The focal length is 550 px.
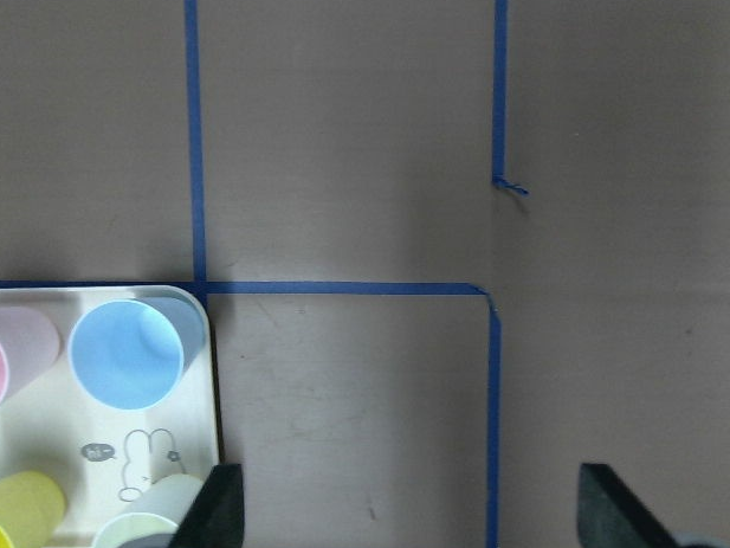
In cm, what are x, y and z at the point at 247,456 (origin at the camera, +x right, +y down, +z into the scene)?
(-9.9, 15.5, 46.6)

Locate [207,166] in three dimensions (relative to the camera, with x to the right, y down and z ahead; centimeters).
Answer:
(-12.6, -8.6, 44.1)

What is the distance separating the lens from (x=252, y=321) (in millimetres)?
454

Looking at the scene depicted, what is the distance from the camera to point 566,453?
46.0 centimetres

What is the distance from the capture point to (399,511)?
0.47 meters

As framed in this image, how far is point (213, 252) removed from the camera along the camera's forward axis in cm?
44.9

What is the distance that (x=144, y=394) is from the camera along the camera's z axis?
397 mm

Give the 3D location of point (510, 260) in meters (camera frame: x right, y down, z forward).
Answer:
(0.118, -0.011, 0.444)

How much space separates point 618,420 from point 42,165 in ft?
1.69

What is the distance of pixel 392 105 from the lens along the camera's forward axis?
43.3cm

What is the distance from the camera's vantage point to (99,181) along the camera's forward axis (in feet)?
1.46

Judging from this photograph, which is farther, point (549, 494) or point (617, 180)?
point (549, 494)

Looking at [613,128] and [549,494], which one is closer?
[613,128]

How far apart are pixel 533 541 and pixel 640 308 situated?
21.9cm

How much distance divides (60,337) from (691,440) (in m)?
0.53

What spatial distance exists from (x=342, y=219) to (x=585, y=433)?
27.1 centimetres

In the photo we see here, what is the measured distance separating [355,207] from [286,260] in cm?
7.1

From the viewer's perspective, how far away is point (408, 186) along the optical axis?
0.44m

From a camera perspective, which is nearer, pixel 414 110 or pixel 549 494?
pixel 414 110

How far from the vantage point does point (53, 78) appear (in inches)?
17.14

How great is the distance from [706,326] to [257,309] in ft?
1.22
